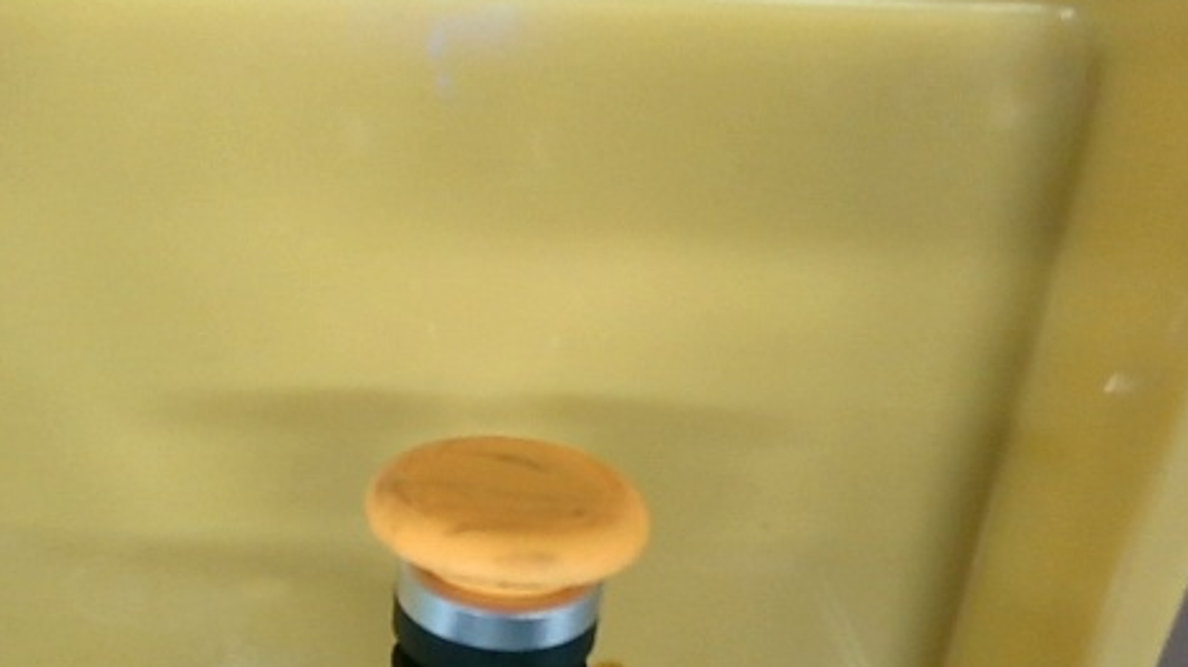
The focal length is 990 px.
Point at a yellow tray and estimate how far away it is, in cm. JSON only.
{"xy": [874, 191], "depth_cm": 16.4}
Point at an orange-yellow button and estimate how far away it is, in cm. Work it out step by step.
Position in the image: (519, 521)
Endpoints: (371, 522), (648, 522)
Size in pixels = 648 - 371 = 277 px
True size ≈ 3.8 cm
Depth = focal length × true size / size in pixels = 990 × 3.8 / 277 = 13.6 cm
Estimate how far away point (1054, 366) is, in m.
0.176
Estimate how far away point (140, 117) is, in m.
0.150
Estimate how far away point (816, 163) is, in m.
0.161
